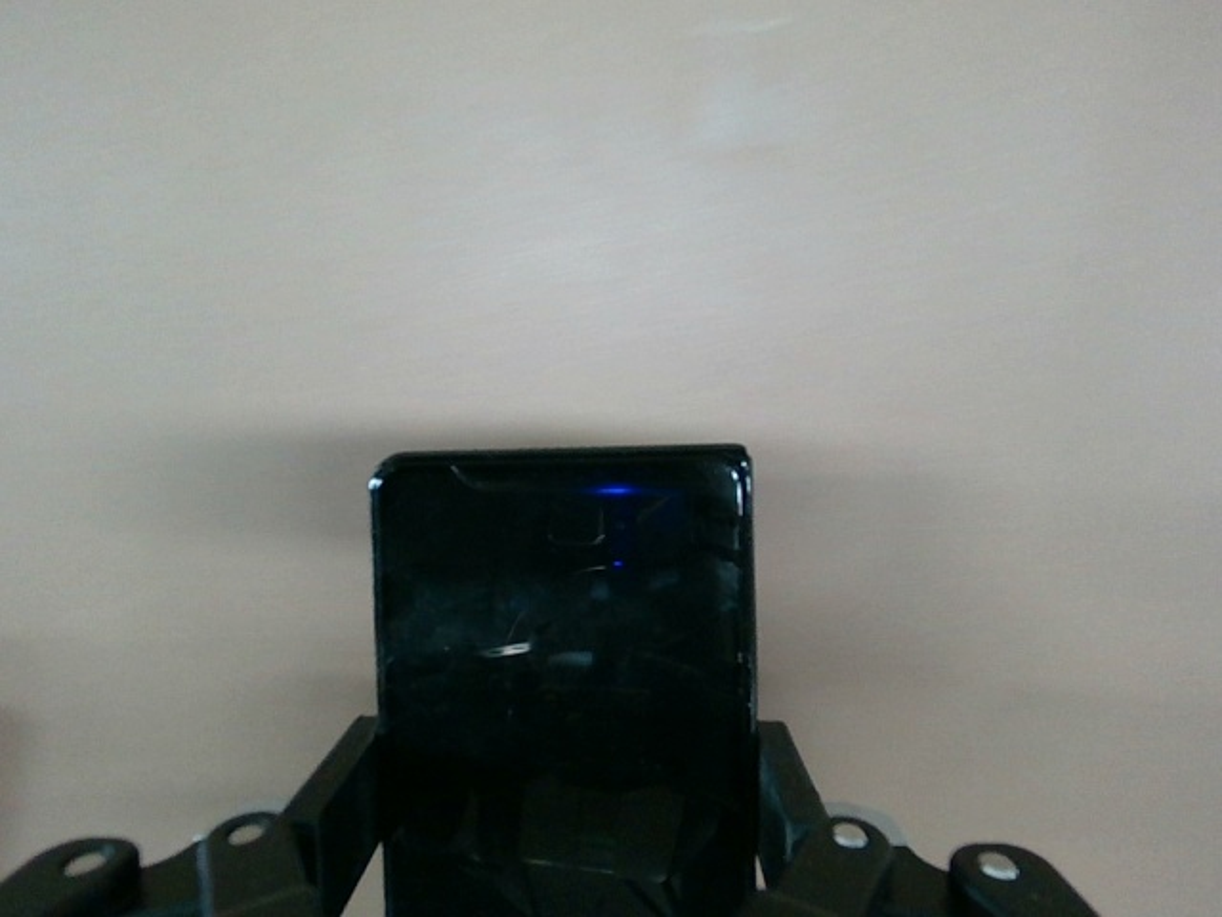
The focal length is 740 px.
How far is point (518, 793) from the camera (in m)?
0.14
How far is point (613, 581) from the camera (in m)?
0.13
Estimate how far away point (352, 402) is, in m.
0.19
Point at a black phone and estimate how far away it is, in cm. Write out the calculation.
Location: (566, 591)
Endpoints: (378, 689), (754, 679)
Span in pixels = √((754 - 378)² + (689 - 679)²) = 376 px
Real span ≈ 7.0 cm
Depth = focal length × real span / span in pixels = 740 × 7.0 / 376 = 13.8 cm
